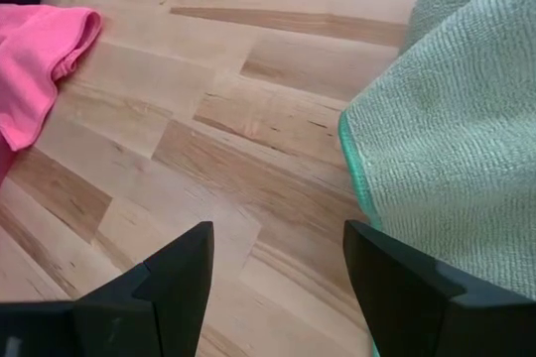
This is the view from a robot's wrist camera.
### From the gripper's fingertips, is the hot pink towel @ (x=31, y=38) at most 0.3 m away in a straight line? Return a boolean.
False

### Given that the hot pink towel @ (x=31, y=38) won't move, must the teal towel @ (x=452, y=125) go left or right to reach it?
Left

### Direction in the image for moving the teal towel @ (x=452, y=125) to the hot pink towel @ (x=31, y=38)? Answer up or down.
Up

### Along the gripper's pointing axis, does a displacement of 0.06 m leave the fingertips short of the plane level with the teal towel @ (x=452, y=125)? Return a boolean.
False

